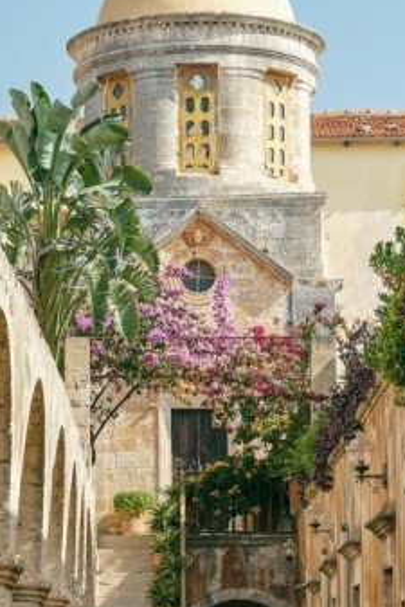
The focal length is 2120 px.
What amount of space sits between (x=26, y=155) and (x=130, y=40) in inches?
663

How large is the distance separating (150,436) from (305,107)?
8.83 m

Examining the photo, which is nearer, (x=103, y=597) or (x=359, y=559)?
(x=359, y=559)

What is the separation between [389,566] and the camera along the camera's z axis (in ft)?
56.8

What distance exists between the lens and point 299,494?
3380 centimetres

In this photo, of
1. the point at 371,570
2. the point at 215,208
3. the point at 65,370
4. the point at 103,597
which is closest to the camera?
the point at 371,570

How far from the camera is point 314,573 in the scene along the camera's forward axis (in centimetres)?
3019

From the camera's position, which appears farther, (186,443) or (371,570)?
(186,443)

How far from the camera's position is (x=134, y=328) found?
1145 inches

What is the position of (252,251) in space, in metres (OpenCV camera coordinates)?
(0.96, -0.99, 40.24)

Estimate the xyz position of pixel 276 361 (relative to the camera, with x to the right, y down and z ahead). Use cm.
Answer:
(132, 103, 3810)

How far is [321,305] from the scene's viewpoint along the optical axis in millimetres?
38104

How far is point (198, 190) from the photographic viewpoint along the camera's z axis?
41320mm

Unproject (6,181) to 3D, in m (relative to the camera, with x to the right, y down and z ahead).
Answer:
(-4.11, -2.56, 44.28)

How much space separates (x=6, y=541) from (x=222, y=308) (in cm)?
2496

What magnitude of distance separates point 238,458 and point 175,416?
10.1 ft

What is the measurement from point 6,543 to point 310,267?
26503 mm

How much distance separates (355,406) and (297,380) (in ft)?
55.8

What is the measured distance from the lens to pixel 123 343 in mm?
37591

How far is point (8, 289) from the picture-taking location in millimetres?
14916

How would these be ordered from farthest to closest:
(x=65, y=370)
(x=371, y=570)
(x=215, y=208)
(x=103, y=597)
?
(x=215, y=208)
(x=103, y=597)
(x=65, y=370)
(x=371, y=570)

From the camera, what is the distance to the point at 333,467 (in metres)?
25.1

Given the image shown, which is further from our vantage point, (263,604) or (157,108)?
(157,108)
